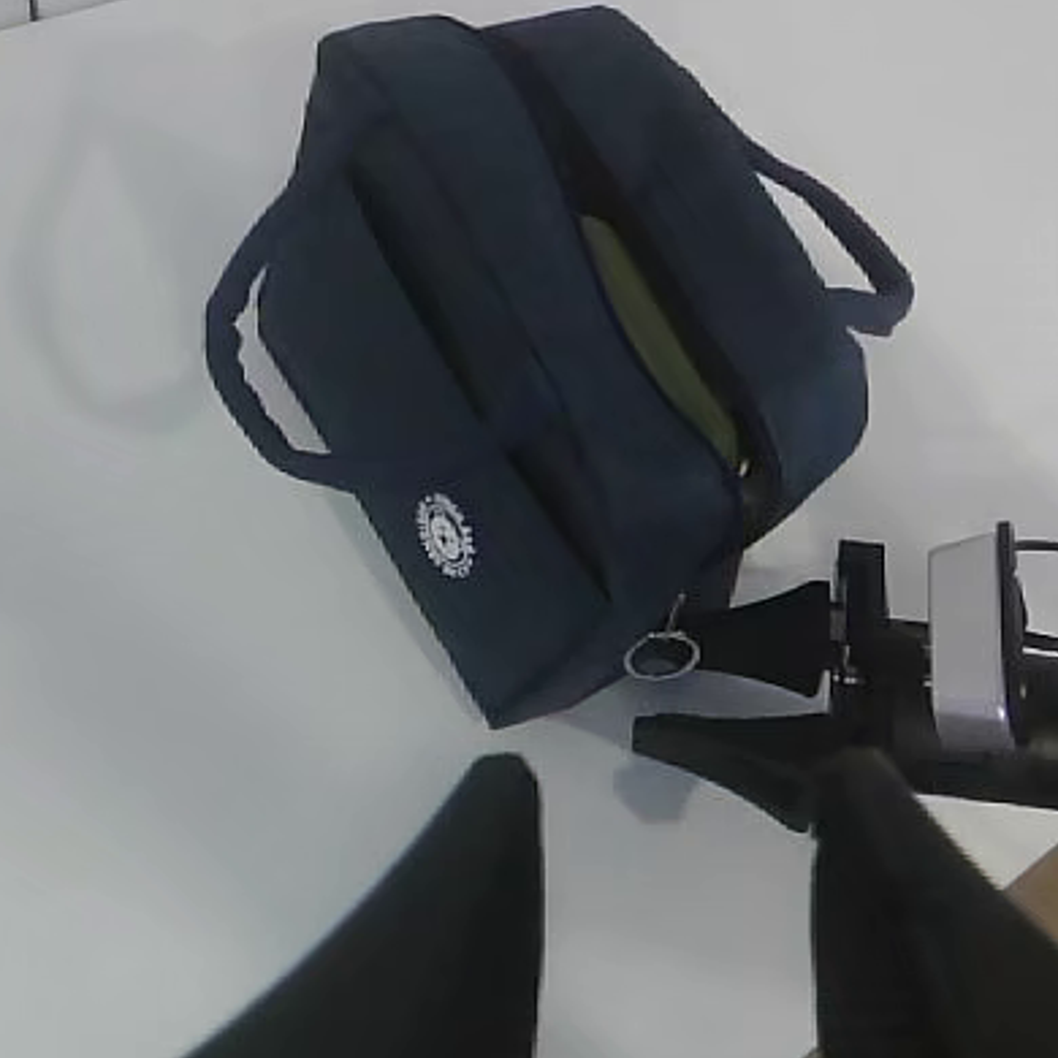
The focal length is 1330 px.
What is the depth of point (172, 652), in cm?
53.4
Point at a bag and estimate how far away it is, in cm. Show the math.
Position in the image: (568, 354)
Edge pixels: (299, 151), (755, 536)
Size in pixels = sqrt((755 - 299)**2 + (536 - 151)**2) = 597 px
True size ~ 21.4 cm
Depth = focal length * true size / size in pixels = 1330 * 21.4 / 597 = 47.7 cm
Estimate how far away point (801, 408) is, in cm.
47.4
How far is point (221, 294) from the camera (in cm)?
46.7
